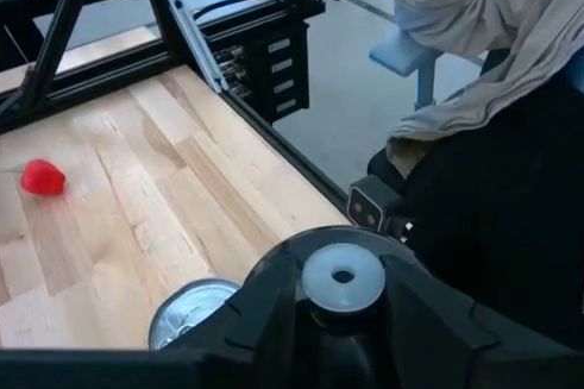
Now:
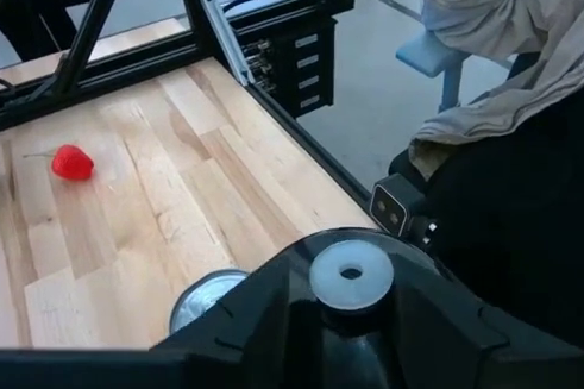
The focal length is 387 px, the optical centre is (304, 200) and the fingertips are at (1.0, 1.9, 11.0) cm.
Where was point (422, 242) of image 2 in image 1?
[400, 241]
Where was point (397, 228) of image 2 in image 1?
[375, 229]
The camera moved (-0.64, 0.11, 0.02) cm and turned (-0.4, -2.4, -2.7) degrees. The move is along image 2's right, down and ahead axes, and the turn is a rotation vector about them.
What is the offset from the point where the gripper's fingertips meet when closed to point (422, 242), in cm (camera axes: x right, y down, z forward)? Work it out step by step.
Match in image 1: (400, 241)
Lens distortion: small
Corrected for the turn = (400, 241) rotated by (0.4, 2.4, 2.7) degrees = (415, 244)
Shift in x = 415 - 422 = -7 px, too small to triangulate
Estimated depth ≈ 34.5 cm
Right of the camera = (x - centre x) * depth / focal length = (422 - 304) * 34.5 / 387 = 10.5 cm
Down from the camera = (y - centre y) * depth / focal length = (242 - 200) * 34.5 / 387 = 3.7 cm
From the fingertips = (right, down, depth) - fingertips = (10.5, 3.7, 34.5) - (1.0, 1.9, 11.0) = (9.5, 1.8, 23.5) cm
Between the fingers? no
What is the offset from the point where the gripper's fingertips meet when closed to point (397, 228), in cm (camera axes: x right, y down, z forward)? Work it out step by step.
Match in image 1: (375, 229)
Lens distortion: small
Corrected for the turn = (375, 229) rotated by (0.4, 2.4, 2.7) degrees = (390, 230)
Shift in x = 390 - 397 = -7 px, too small to triangulate
Estimated depth ≈ 34.9 cm
Right of the camera = (x - centre x) * depth / focal length = (397 - 304) * 34.9 / 387 = 8.4 cm
Down from the camera = (y - centre y) * depth / focal length = (228 - 200) * 34.9 / 387 = 2.5 cm
From the fingertips = (right, down, depth) - fingertips = (8.4, 2.5, 34.9) - (1.0, 1.9, 11.0) = (7.4, 0.6, 23.9) cm
Between the fingers? no
